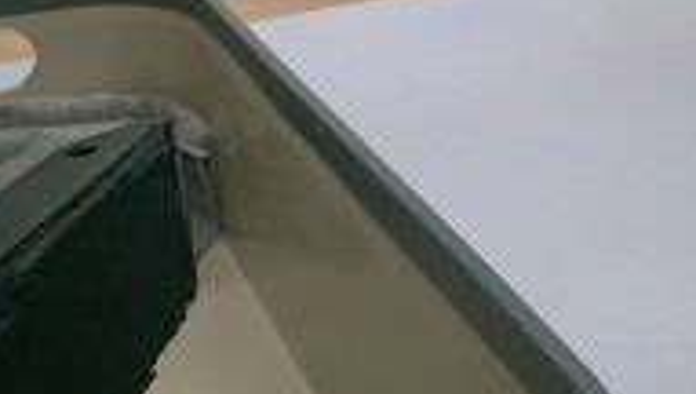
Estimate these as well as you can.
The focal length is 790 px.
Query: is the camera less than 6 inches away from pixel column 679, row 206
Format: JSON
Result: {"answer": false}
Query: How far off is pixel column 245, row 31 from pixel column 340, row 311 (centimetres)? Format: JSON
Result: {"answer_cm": 9.3}
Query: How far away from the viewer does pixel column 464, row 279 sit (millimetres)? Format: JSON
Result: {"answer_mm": 162}
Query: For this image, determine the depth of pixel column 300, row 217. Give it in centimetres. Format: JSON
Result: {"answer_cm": 23.9}
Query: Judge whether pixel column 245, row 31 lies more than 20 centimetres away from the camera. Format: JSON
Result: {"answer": true}
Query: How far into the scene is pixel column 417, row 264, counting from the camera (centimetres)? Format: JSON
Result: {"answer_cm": 17.9}
